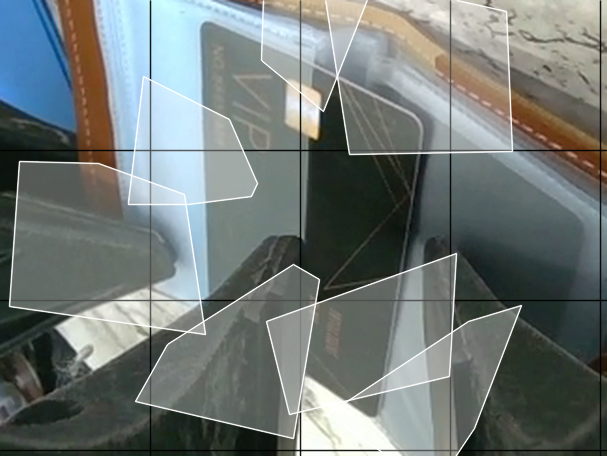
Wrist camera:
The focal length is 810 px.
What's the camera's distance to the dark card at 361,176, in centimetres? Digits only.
15.8

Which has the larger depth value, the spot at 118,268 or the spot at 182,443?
spot at 118,268

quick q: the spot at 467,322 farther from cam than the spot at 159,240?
No.

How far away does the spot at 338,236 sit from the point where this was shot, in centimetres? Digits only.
17.0

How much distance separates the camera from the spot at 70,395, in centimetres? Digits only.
8.4

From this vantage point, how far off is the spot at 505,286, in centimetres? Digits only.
14.2

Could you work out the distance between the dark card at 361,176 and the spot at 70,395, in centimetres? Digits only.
8.5

